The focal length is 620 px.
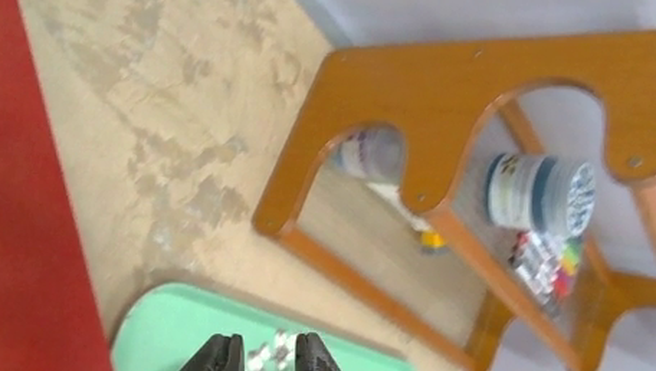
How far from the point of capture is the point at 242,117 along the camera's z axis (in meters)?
0.522

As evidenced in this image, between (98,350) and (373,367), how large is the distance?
40.8 cm

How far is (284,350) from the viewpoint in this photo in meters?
0.583

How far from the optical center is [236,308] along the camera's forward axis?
20.30 inches

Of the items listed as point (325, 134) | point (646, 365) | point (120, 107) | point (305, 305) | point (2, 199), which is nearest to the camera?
point (2, 199)

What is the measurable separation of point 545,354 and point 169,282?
1.993ft

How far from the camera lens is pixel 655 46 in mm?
413

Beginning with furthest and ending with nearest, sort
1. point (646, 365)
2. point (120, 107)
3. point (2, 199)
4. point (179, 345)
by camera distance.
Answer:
point (646, 365), point (179, 345), point (120, 107), point (2, 199)

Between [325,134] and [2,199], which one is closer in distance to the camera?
[2,199]

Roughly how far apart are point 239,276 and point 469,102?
0.239 meters

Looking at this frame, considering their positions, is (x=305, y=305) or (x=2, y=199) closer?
(x=2, y=199)

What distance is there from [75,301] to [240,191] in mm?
204

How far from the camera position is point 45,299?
0.332 m

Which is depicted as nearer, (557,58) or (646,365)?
(557,58)

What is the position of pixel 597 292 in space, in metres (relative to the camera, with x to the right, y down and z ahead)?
(0.348, 0.140, 0.806)

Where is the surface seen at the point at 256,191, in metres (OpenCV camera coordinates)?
(-0.063, 0.007, 0.543)

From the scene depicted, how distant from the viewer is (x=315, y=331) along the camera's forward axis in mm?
612

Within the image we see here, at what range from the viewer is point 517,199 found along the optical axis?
514 mm

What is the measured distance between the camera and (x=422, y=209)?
1.472ft

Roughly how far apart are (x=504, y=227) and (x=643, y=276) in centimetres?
35.3

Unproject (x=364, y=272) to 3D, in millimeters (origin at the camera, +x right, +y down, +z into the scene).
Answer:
(39, 96, 673)

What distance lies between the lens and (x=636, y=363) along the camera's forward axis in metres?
0.795

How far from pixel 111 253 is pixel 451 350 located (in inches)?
20.36
